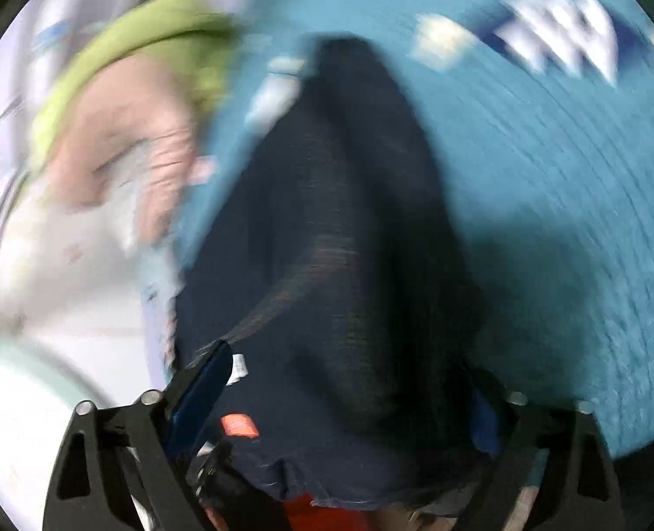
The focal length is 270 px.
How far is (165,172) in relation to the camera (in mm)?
464

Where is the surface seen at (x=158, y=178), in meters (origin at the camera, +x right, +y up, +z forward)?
(-0.358, 0.185, 0.473)

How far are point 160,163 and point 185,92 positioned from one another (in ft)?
0.499

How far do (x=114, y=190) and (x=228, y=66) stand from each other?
1.309ft

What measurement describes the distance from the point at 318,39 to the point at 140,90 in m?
0.391

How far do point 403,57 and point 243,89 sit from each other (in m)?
0.290

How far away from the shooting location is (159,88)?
35.4 cm

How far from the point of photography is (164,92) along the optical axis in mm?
362

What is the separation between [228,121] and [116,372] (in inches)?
32.91

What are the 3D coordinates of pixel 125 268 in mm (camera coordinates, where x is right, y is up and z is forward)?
(-769, -9, 822)

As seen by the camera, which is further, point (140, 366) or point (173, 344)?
point (140, 366)

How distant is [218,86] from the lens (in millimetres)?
415

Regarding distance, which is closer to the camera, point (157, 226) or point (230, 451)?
point (230, 451)

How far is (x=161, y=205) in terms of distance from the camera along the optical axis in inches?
21.00

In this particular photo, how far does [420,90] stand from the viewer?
0.376ft

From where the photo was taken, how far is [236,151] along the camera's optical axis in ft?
1.004

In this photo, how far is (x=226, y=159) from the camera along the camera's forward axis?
0.331 meters

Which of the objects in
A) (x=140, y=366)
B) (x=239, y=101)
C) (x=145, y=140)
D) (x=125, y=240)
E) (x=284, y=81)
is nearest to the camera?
(x=284, y=81)

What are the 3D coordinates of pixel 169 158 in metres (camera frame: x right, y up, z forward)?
(-0.310, 0.211, 0.436)

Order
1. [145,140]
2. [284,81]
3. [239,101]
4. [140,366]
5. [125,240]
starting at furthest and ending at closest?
[140,366] > [125,240] > [145,140] > [239,101] > [284,81]

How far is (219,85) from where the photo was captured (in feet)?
1.367

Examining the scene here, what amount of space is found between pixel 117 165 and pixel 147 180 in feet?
0.355

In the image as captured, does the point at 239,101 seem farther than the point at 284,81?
Yes
